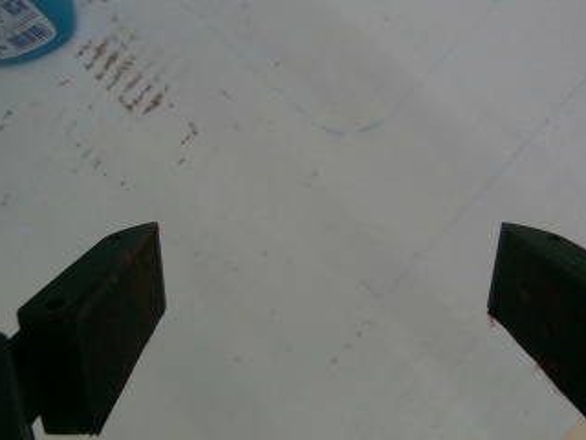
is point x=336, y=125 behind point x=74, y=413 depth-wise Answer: Yes.
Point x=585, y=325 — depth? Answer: Approx. 6.9 cm.
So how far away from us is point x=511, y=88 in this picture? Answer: Approx. 27.1 cm.
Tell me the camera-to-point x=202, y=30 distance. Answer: Approx. 29.7 cm.
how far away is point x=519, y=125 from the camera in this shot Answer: Approx. 26.7 cm.
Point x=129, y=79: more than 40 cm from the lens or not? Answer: No.
